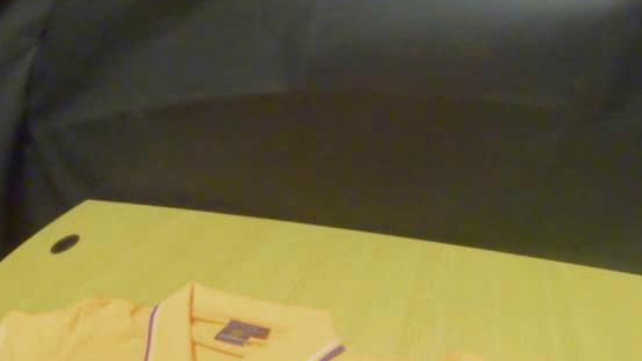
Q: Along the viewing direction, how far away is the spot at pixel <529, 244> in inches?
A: Looks like 15.0 inches.
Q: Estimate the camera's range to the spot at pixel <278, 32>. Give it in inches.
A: About 17.3 inches.
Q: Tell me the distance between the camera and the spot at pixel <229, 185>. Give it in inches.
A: About 20.5 inches from the camera.
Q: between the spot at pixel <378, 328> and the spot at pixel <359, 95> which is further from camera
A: The spot at pixel <359, 95> is further.
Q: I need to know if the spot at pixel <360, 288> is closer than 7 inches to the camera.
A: no
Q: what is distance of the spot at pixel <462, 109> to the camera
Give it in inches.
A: About 14.8 inches from the camera.
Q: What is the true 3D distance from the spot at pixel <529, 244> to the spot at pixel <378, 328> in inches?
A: It comes to 9.1 inches.
